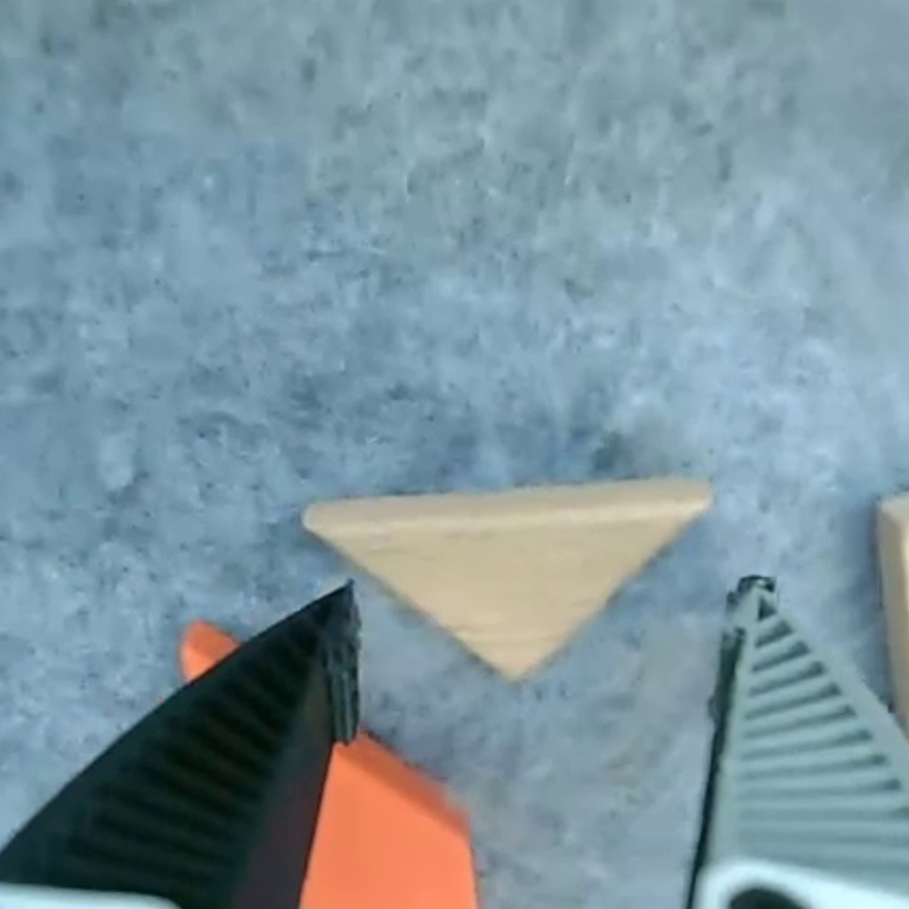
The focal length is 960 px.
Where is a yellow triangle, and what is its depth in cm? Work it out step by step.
Location: (514, 569)
Opposite edges: (506, 493), (518, 676)
Span in the image = √((518 - 506)² + (676 - 493)²) = 183 px
True span ≈ 2.3 cm
Distance from the camera = focal length · true span / span in the image = 960 · 2.3 / 183 = 12.1 cm
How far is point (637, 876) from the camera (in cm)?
14.2
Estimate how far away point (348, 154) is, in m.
0.11
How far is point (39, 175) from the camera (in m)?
0.11
